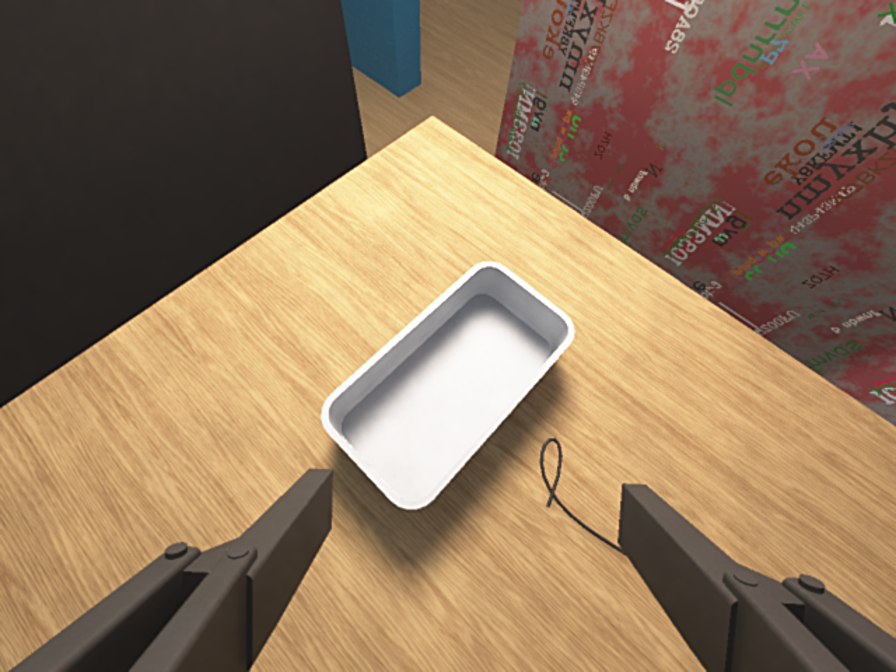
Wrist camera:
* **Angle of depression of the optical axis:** 65 degrees
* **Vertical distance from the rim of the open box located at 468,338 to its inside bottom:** 5.6 cm
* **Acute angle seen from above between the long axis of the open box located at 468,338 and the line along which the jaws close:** 49 degrees
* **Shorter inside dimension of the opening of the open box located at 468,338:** 11.4 cm
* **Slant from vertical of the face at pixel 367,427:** 90 degrees
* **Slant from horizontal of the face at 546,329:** 89 degrees
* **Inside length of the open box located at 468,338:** 22.5 cm
